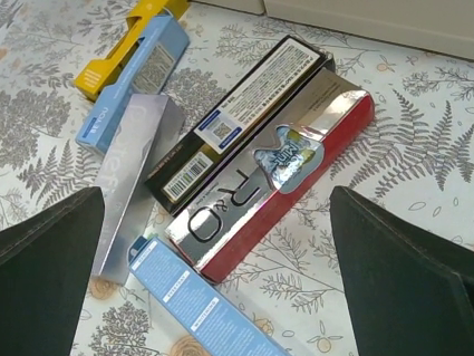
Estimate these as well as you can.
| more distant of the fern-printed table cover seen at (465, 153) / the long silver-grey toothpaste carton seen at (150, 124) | the long silver-grey toothpaste carton |
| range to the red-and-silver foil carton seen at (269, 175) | 33.0 centimetres |
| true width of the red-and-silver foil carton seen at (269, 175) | 5.7 centimetres |
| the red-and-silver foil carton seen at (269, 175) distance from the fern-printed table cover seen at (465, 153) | 14.9 centimetres |
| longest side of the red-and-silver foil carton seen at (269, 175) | 18.3 centimetres |
